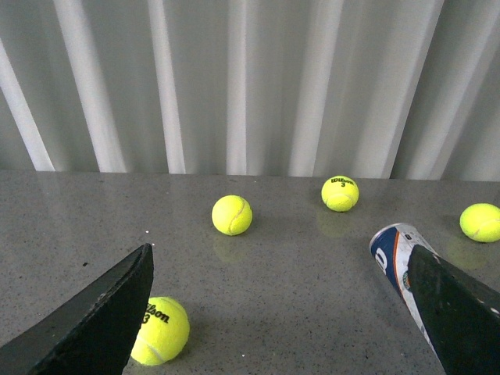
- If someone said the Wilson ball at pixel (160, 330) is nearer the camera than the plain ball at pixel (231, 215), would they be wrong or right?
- right
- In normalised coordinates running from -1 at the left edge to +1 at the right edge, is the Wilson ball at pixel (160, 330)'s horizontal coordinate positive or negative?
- negative
